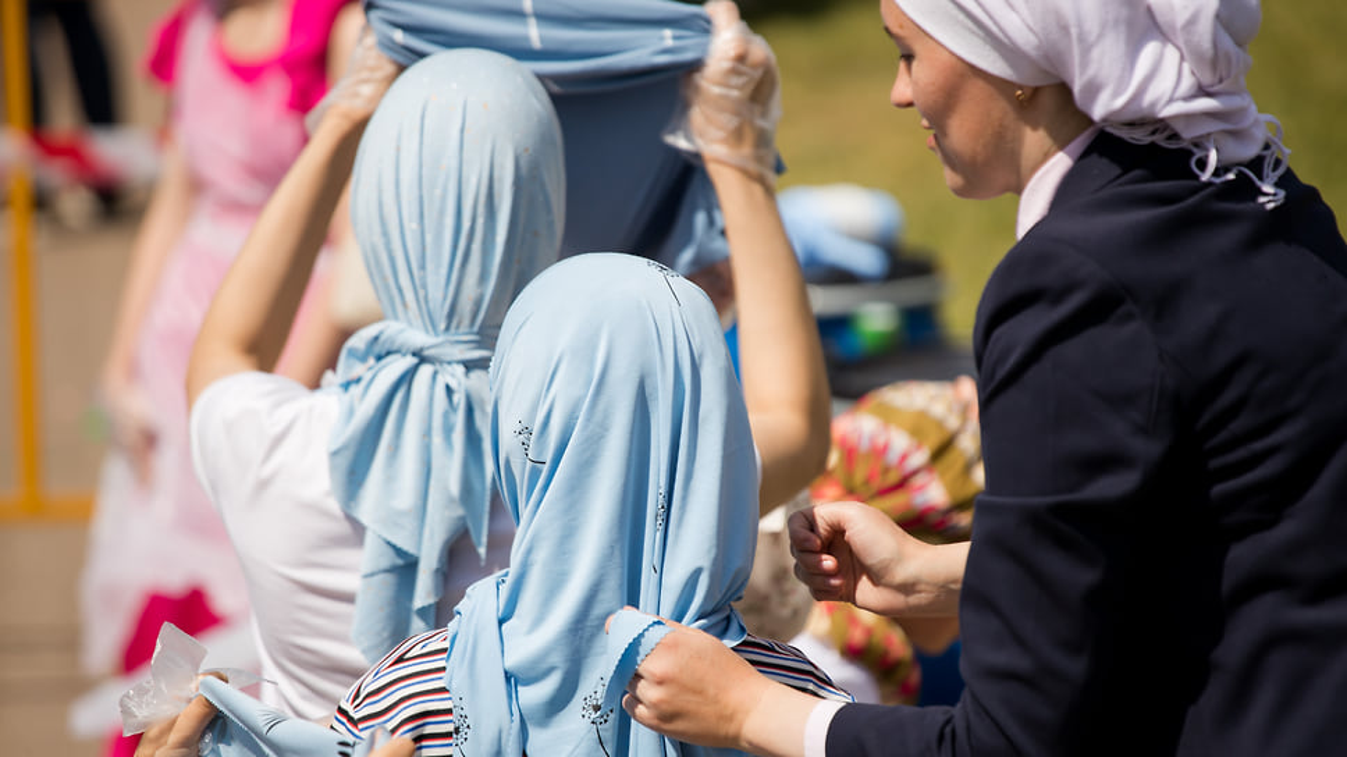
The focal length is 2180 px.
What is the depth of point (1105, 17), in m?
1.532
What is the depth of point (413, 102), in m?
1.877
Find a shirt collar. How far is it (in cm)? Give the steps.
Location: (1048, 182)
Edge pixels: (1015, 237), (1094, 125)
Span in the image = sqrt((1094 - 1015)**2 + (237 - 125)**2) = 137 px
Actual span ~ 10.0 cm
Distance = focal length * actual span / span in the image = 2180 * 10.0 / 137 = 159.1 cm
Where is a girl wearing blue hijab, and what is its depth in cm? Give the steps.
Location: (401, 381)
Edge pixels: (290, 710), (462, 53)
Span in the image = sqrt((462 - 290)**2 + (710 - 53)**2) = 679 px
Actual span ~ 58.4 cm
Distance = focal length * actual span / span in the image = 2180 * 58.4 / 679 = 187.5 cm
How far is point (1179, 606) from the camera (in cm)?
152.2
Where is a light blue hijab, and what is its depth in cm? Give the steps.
Location: (441, 317)
Edge pixels: (375, 660), (479, 50)
Span in the image = sqrt((479 - 375)**2 + (660 - 50)**2) = 619 px
Actual span ~ 52.7 cm
Distance = focal length * actual span / span in the image = 2180 * 52.7 / 619 = 185.6 cm
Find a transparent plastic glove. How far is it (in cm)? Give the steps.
Location: (170, 681)
Edge pixels: (121, 720), (205, 653)
Span in the image = sqrt((205 - 121)**2 + (720 - 653)**2) = 107 px
Actual span ~ 8.4 cm
Distance = focal length * actual span / span in the image = 2180 * 8.4 / 107 = 171.1 cm
